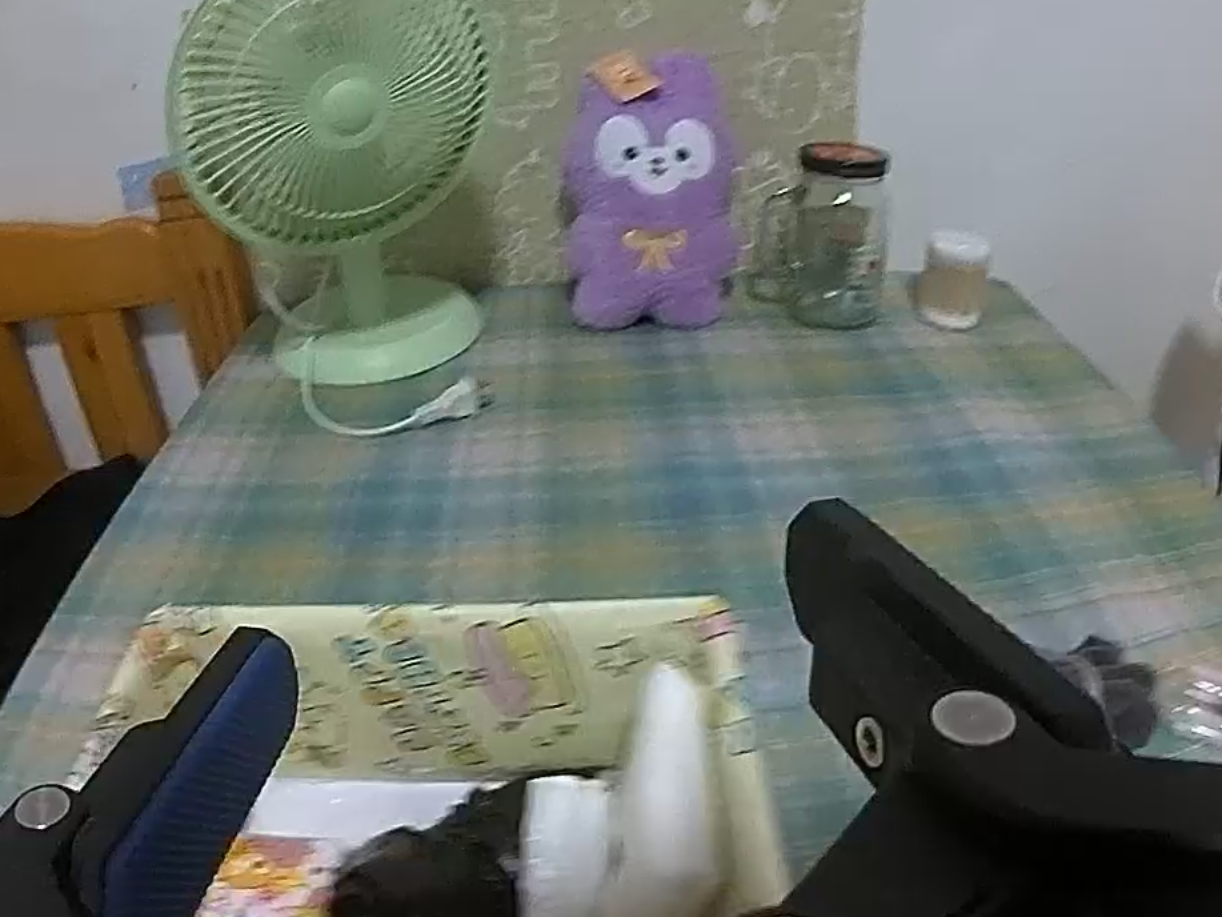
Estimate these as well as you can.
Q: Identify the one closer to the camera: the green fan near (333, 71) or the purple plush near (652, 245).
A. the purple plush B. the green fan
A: B
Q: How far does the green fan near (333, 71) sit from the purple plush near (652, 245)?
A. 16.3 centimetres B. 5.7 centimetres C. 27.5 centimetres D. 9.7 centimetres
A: C
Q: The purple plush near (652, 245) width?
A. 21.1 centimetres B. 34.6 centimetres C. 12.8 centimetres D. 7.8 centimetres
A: C
